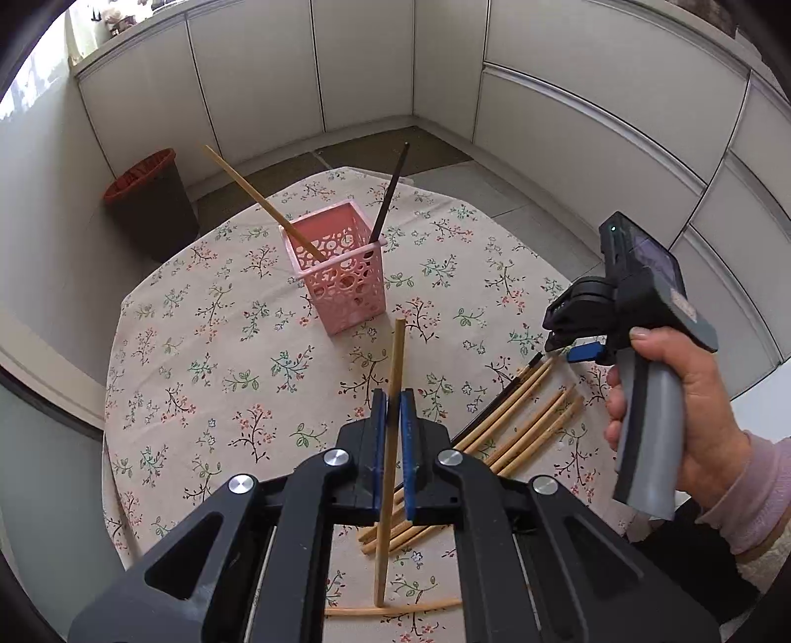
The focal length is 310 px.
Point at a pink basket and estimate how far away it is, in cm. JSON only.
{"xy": [344, 284], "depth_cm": 26.8}
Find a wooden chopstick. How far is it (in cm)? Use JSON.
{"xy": [314, 251], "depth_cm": 26.9}
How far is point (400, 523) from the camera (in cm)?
21.4
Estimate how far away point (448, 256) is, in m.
0.372
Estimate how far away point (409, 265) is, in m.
0.364
